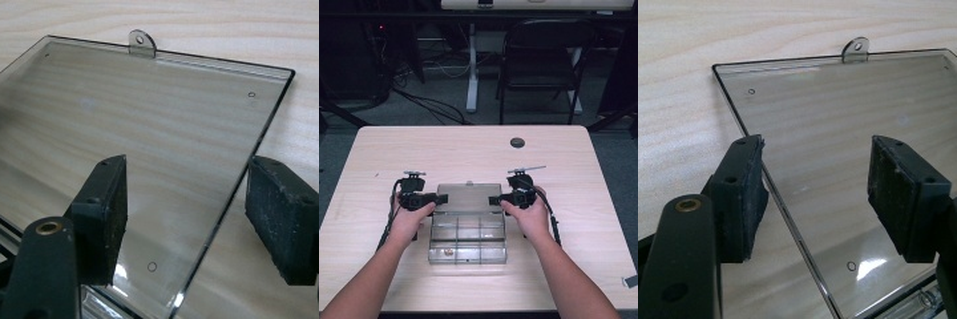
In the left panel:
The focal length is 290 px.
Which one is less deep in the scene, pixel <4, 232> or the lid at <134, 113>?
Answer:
Pixel <4, 232>.
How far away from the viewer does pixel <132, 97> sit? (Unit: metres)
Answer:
0.172 m.
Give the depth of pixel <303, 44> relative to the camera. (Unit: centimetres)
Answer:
14.1 cm.
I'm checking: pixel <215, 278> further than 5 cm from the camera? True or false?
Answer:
True.
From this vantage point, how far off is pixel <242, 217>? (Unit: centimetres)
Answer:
12.5 cm.
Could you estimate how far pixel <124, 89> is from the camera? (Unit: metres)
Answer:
0.177 m.
